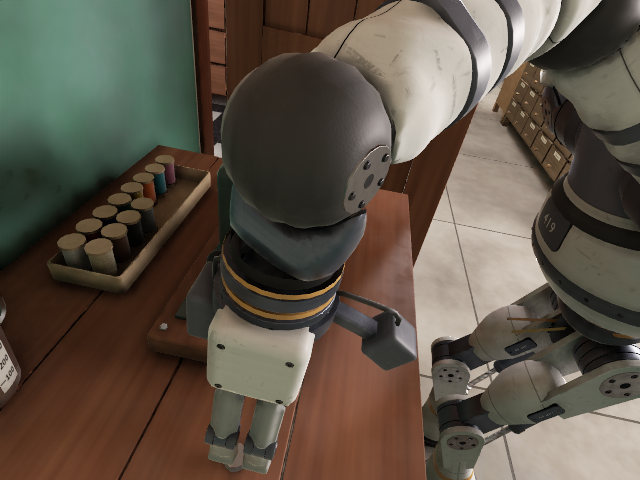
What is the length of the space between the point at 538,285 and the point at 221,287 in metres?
2.069

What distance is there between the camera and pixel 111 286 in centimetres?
48.1

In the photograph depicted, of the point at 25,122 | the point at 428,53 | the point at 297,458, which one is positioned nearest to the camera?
the point at 428,53

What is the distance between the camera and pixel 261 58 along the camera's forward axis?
94.9cm

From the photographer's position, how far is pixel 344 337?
1.589 ft

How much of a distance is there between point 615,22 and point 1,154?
24.75 inches

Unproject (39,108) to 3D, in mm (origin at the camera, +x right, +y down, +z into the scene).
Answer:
(-377, -177, 503)

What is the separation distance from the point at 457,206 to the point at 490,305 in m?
0.860

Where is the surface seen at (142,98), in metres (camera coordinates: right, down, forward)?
(-0.348, -0.277, 0.733)

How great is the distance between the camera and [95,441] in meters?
0.351

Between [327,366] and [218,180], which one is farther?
[327,366]

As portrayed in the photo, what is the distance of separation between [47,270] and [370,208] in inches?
20.95

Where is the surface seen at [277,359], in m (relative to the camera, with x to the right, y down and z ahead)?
(-0.020, 0.057, 0.178)

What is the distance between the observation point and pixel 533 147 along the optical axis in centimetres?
303.1

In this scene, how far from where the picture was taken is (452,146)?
91.6cm

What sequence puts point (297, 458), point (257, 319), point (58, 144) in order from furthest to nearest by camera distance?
point (58, 144), point (297, 458), point (257, 319)

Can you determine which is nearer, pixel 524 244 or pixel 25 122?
pixel 25 122

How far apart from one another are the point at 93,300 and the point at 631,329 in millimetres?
730

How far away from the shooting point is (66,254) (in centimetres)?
47.4

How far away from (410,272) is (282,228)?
18.52 inches

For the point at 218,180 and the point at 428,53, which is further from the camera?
the point at 218,180

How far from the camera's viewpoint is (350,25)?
156 mm

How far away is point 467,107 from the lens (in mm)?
177
